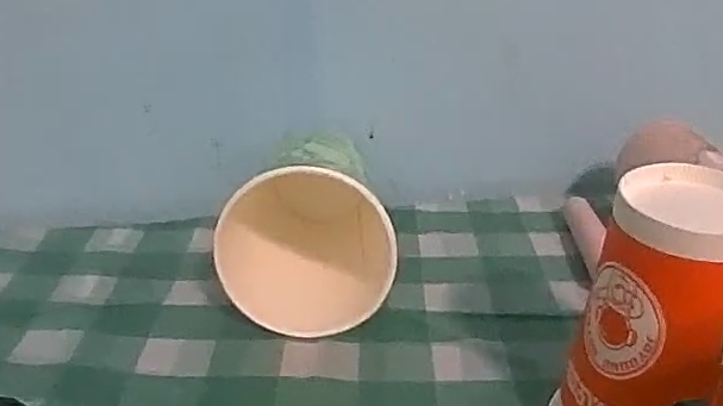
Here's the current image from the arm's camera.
1. Which is horizontally closer to the image's right edge, the green paper cup located at x=304, y=242 or the orange paper cup located at x=668, y=329?
the orange paper cup
2. If I want to set a napkin beside the green paper cup located at x=304, y=242 on the side facing the orange paper cup located at x=668, y=329, which side of the green paper cup located at x=304, y=242 is that in the image, left or right?
right
3. In a nearest-first ordering of the green paper cup located at x=304, y=242 and the orange paper cup located at x=668, y=329 by distance from the camera, would placing the orange paper cup located at x=668, y=329 first be wrong or correct?
correct
4. Pulled directly away from the camera, would the orange paper cup located at x=668, y=329 lead the way ahead of the green paper cup located at x=304, y=242?
no
